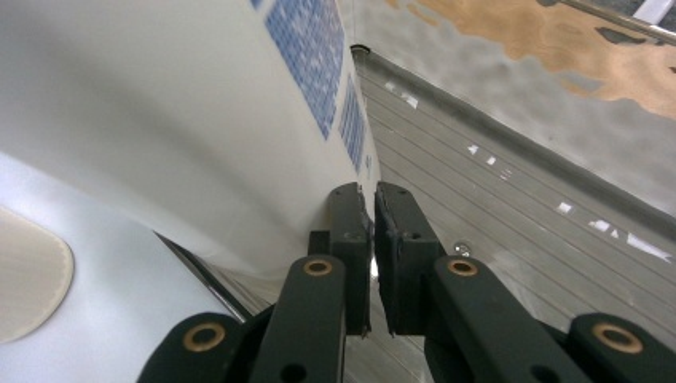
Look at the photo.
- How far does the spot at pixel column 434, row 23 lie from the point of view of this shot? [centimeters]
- 17.4 centimeters
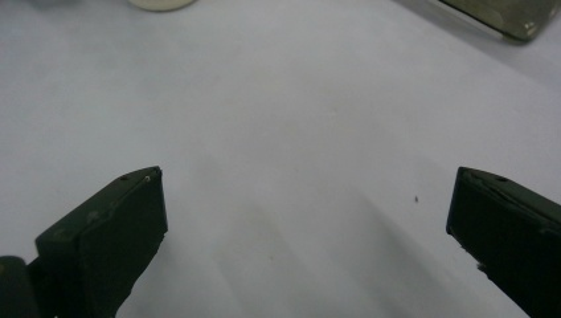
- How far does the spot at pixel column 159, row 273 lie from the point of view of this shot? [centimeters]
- 11.0 centimeters
